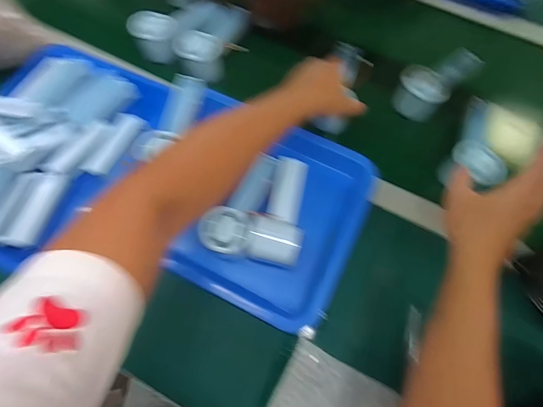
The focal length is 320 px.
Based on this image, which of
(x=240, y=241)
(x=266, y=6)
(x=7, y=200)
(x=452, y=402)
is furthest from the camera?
(x=266, y=6)

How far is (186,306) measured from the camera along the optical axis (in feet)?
1.552

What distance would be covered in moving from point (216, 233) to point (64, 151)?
26.6 cm

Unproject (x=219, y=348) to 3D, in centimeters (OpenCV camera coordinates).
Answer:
(-7.3, 20.2, 44.9)

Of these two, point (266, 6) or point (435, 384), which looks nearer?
point (435, 384)

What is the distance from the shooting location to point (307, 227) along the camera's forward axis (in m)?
0.478

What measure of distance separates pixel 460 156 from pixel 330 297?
27.3 centimetres

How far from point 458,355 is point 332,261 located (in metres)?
0.165

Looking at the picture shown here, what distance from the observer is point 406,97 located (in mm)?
550

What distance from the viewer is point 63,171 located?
0.459 metres

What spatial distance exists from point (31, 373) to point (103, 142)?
1.264 ft

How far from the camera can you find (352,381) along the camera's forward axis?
0.385 meters

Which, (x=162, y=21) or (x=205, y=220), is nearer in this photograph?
(x=205, y=220)

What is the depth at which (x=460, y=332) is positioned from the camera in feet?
0.995

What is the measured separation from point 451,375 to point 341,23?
2.714ft

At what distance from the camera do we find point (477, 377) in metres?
0.286

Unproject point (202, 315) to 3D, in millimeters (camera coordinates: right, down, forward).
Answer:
(-101, 163, 471)

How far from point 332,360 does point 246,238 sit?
18.3 cm

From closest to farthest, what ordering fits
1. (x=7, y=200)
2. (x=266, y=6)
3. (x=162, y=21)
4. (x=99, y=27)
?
(x=7, y=200) < (x=162, y=21) < (x=266, y=6) < (x=99, y=27)

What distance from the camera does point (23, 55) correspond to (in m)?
0.499

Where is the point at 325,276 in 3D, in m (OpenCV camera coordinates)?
(0.069, 0.093, 0.410)

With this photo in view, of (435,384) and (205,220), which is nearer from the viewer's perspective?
(435,384)

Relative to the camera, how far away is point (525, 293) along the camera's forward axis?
42.7 cm
